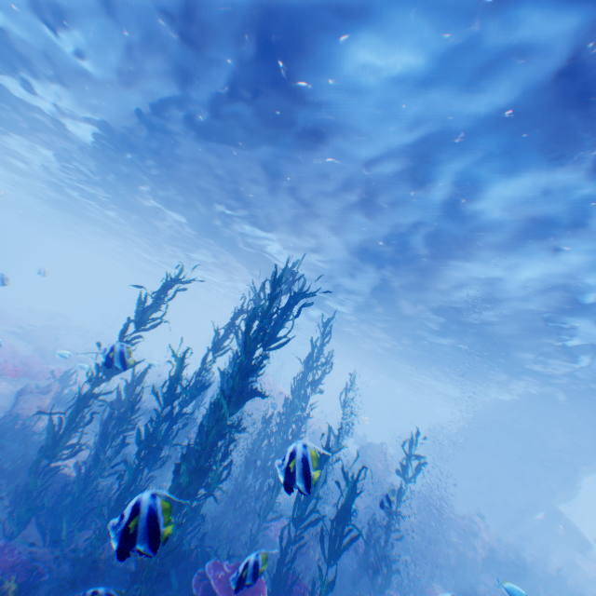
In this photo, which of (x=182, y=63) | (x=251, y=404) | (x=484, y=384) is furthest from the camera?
(x=484, y=384)

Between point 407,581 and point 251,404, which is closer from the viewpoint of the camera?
point 407,581

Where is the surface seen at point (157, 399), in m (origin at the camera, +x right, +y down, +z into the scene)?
(-3.35, 2.42, 7.13)

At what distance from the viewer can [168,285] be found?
26.2 ft

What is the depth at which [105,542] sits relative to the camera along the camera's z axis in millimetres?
7164

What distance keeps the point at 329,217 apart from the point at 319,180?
2.21 m

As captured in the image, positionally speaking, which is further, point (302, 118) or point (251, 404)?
point (251, 404)

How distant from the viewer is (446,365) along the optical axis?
27.1 metres

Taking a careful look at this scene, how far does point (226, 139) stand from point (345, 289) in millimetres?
11868

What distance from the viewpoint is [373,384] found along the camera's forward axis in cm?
6462

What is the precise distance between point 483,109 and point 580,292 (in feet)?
27.6

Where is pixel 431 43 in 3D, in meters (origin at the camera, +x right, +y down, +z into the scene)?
(2.63, -5.01, 5.86)

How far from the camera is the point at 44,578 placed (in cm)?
589

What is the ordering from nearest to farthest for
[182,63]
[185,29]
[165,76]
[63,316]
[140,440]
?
[140,440] → [185,29] → [182,63] → [165,76] → [63,316]

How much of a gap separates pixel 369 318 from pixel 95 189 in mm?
22754

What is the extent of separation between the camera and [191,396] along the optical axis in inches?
337

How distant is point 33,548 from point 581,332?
19997mm

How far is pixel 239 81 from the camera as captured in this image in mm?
8445

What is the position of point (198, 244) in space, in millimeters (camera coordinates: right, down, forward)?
(-7961, -4298, 23922)

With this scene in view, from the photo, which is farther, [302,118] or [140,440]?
[302,118]

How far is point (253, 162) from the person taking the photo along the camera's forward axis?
11523mm

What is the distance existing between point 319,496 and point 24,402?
34.4 ft

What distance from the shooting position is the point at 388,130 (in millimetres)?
7973
